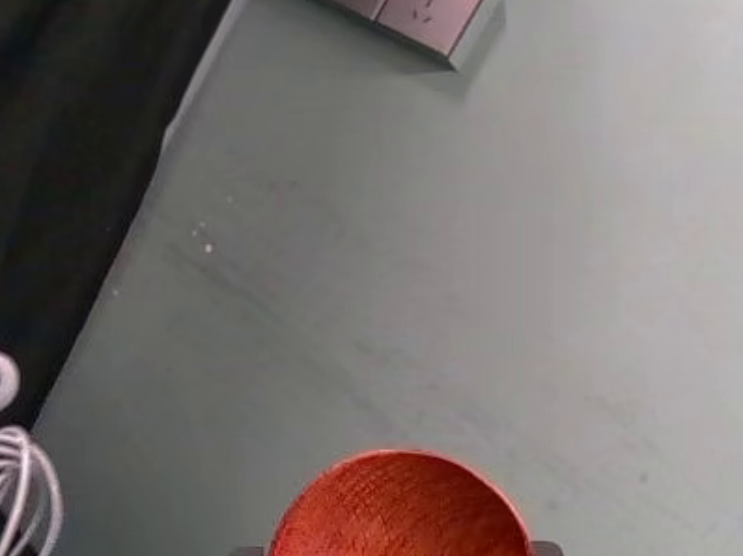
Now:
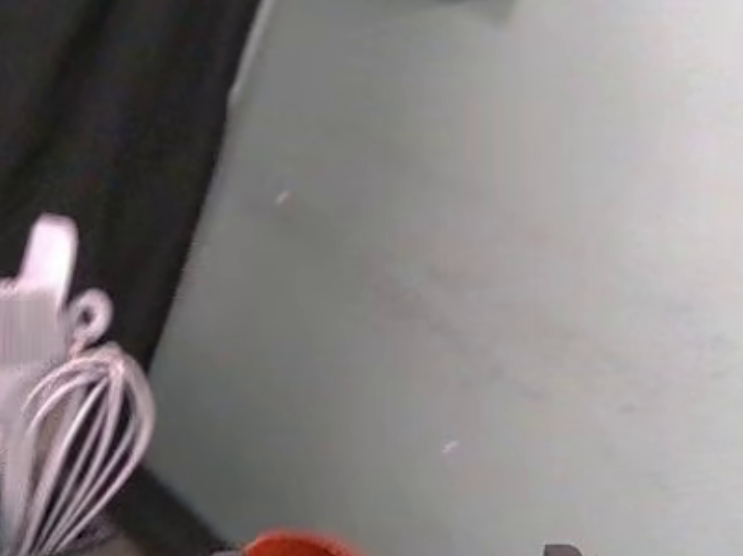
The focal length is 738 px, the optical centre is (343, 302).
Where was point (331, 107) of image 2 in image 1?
[270, 162]
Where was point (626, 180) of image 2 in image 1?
[567, 272]
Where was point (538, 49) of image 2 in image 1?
[490, 131]
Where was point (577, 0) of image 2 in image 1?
[532, 89]
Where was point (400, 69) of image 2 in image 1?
[347, 133]
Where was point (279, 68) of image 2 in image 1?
[219, 115]
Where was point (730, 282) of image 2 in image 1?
[663, 386]
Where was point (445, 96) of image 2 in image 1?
[390, 165]
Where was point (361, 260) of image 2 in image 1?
[285, 324]
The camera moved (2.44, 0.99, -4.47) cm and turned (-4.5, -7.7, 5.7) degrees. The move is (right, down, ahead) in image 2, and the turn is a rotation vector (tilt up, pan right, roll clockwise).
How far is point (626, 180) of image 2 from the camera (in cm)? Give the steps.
Match in image 1: (567, 272)
Lens distortion: small
Without the rotation = (567, 272) rotated by (4.5, 7.7, -5.7) degrees = (675, 182)
Disparity in x = 675 - 626 = 49 px
Pixels from centre = 675 - 343 = 332 px
Depth = (focal length * move right - pixels from centre * move ahead) / disparity = (738 * 2.44 - 332 * (-4.47)) / 49 = (1800.72 - (-1484.04)) / 49 = 3284.76 / 49 = 67.0 cm
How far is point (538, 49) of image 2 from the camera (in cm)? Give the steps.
Match in image 1: (490, 131)
Lens distortion: small
Without the rotation = (490, 131) rotated by (4.5, 7.7, -5.7) degrees = (579, 41)
Disparity in x = 579 - 538 = 41 px
Pixels from centre = 579 - 343 = 236 px
Depth = (focal length * move right - pixels from centre * move ahead) / disparity = (738 * 2.44 - 236 * (-4.47)) / 41 = (1800.72 - (-1054.92)) / 41 = 2855.64 / 41 = 69.6 cm
